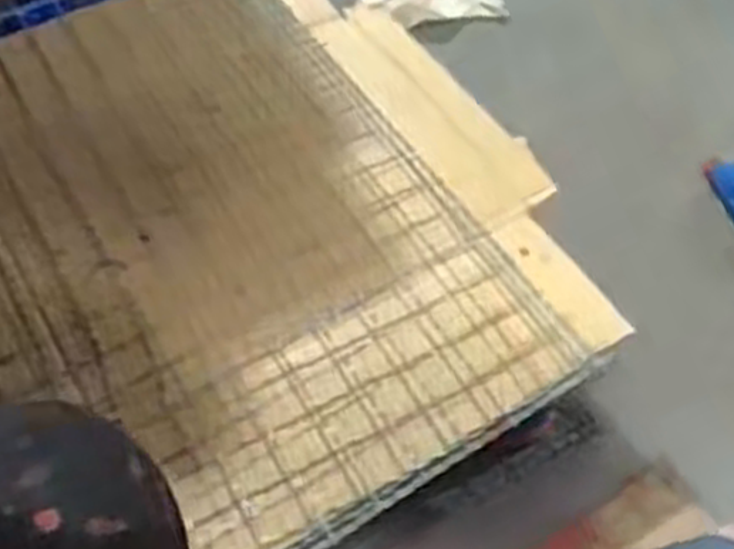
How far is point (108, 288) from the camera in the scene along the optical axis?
88.9 centimetres

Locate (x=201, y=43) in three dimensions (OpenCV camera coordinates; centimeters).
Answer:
(-15.6, -22.0, 104.5)

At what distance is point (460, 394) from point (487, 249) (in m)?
0.14

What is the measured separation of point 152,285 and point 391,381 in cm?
20.8

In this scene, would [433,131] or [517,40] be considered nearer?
[433,131]

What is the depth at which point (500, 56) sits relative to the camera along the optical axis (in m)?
1.23

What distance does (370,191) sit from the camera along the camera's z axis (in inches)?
36.63

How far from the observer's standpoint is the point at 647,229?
39.94 inches

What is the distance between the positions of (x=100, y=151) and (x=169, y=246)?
13.1 centimetres

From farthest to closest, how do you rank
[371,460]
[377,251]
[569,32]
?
[569,32] > [377,251] > [371,460]

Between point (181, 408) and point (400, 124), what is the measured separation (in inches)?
12.84

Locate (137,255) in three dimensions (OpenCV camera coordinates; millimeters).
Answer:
(-180, -19, 907)

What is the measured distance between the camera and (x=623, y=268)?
1003 mm

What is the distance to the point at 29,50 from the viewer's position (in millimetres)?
1050

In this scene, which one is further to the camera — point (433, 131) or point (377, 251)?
point (433, 131)

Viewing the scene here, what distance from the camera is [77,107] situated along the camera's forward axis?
1.01 metres

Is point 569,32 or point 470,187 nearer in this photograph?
point 470,187

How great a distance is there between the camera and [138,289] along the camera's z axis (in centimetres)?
88.8

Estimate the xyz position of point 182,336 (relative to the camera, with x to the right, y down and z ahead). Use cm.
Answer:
(-13.4, 4.2, 85.1)

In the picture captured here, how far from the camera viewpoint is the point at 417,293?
2.854ft

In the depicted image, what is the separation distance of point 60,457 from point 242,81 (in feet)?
2.26

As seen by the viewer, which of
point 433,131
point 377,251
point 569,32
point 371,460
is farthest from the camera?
point 569,32

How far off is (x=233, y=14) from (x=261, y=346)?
37.8 centimetres
